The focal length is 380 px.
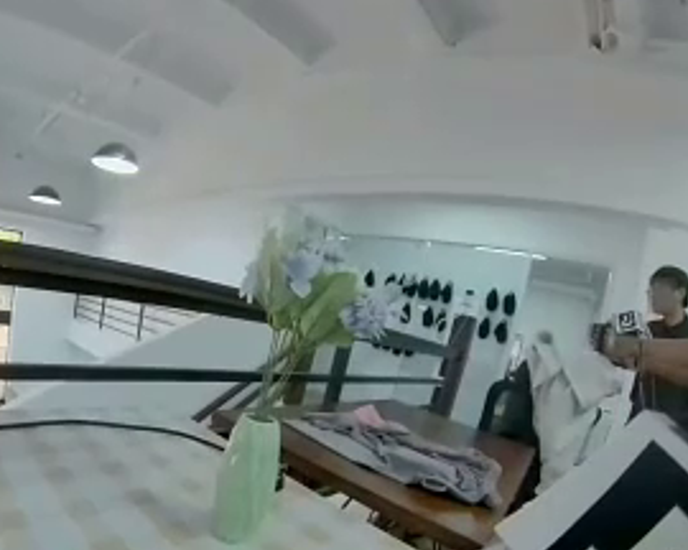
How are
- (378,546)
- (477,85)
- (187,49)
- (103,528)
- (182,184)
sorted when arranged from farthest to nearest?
1. (182,184)
2. (187,49)
3. (477,85)
4. (378,546)
5. (103,528)

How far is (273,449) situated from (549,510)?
10.36 inches

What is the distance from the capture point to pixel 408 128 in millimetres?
3315

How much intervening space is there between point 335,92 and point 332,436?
359.0 centimetres

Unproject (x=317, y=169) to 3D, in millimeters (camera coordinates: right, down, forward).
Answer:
(-226, -977, 3698)

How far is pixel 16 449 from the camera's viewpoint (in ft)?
1.05

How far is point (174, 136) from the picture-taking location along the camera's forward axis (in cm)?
485.3

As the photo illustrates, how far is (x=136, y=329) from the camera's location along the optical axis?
15.756ft

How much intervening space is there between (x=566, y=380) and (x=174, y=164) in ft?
15.99

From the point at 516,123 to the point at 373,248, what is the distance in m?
2.59

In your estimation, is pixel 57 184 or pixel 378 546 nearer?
pixel 378 546

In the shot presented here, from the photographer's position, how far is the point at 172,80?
393.1 centimetres

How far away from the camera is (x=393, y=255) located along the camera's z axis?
5.07 meters

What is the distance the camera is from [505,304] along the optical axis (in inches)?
171.06

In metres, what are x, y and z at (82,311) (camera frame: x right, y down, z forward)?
(-4.166, 0.387, 5.370)

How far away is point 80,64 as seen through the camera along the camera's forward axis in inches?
138.95

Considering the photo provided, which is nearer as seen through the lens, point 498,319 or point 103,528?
point 103,528

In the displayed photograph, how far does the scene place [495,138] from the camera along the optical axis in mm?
2969

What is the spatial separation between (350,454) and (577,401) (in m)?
0.98

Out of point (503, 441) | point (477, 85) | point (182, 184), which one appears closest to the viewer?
point (503, 441)

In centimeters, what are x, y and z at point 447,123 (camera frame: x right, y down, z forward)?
(81.5, -119.2, 316.6)

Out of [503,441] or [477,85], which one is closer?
[503,441]

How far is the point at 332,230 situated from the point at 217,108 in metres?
2.03
